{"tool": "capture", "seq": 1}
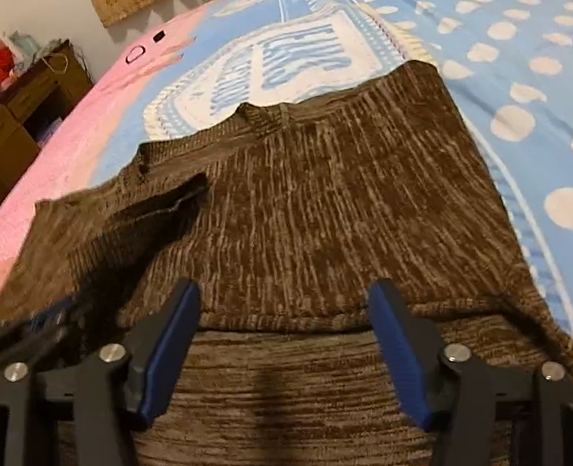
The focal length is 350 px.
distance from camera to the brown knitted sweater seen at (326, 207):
188 mm.
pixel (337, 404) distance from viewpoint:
126 mm.
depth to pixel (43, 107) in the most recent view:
1709 mm.
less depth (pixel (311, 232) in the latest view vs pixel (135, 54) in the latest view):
Pixel (311, 232) in the latest view.
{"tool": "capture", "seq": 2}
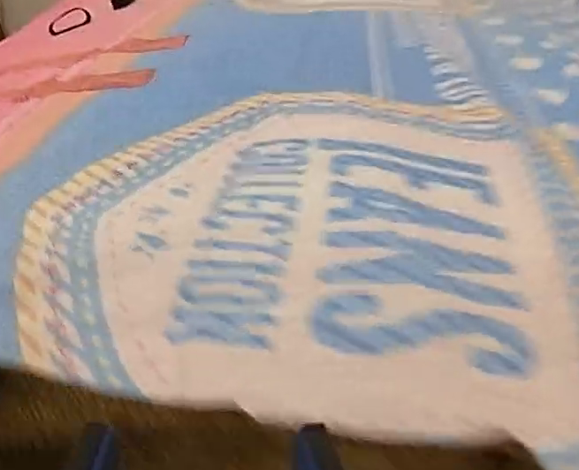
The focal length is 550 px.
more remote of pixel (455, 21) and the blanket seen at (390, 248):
Pixel (455, 21).
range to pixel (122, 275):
264 mm.
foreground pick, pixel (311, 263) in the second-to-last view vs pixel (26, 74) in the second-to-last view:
Pixel (311, 263) in the second-to-last view.
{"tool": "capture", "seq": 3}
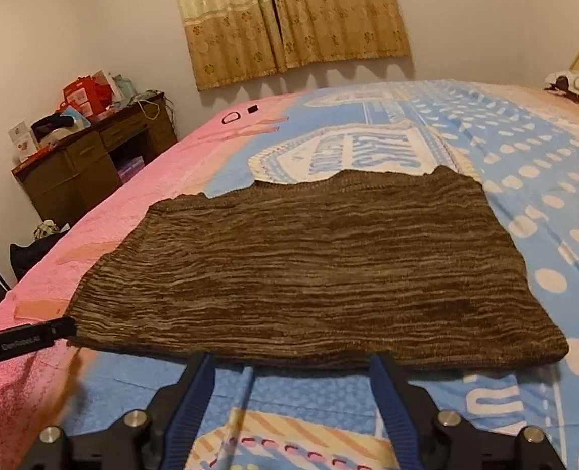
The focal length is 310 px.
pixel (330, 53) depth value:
1878 mm.
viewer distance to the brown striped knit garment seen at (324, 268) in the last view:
238 mm.
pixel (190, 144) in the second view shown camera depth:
370 mm.
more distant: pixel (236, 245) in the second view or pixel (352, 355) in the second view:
Pixel (236, 245) in the second view.
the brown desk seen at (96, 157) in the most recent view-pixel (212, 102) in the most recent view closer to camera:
The brown desk seen at (96, 157) in the most recent view.
